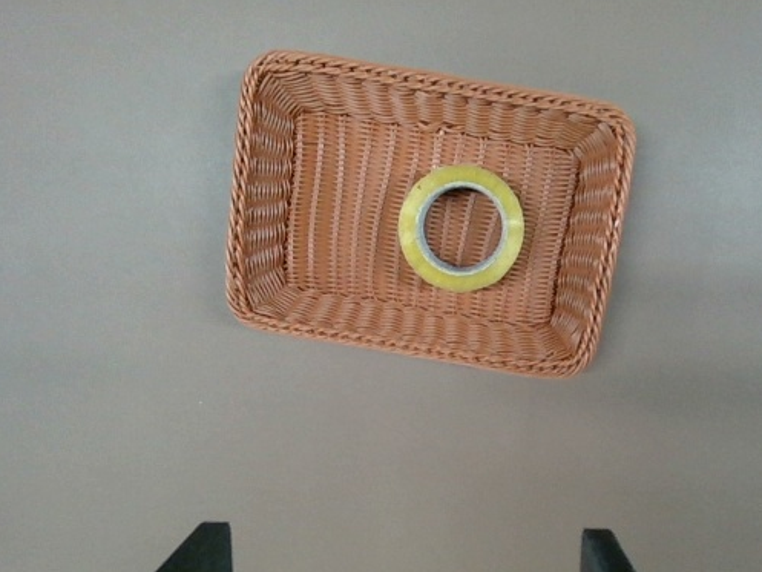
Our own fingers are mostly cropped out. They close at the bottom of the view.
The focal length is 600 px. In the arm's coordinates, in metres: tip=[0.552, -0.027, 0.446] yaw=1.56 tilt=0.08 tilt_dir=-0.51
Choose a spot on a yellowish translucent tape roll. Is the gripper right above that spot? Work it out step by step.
Yellowish translucent tape roll: at (442, 180)
Going straight down, the gripper lands at: (450, 333)
Offset right in the picture: about -0.004 m
Offset up in the picture: about 0.141 m
Picture right, in the arm's axes = (cos(yaw), sin(yaw)) = (cos(1.56), sin(1.56)) = (0.011, 1.000)
Picture up, in the arm's axes = (-sin(yaw), cos(yaw)) = (-1.000, 0.011)
Move = offset right * picture right + offset up * picture up = -0.004 * (0.011, 1.000) + 0.141 * (-1.000, 0.011) = (-0.141, -0.002) m
New position = tip + move = (0.552, -0.027) + (-0.141, -0.002) = (0.411, -0.029) m
Length of the move = sqrt((-0.141)^2 + (-0.002)^2) = 0.141 m
Lined up (within 0.02 m)? 0.141 >= 0.02, so no
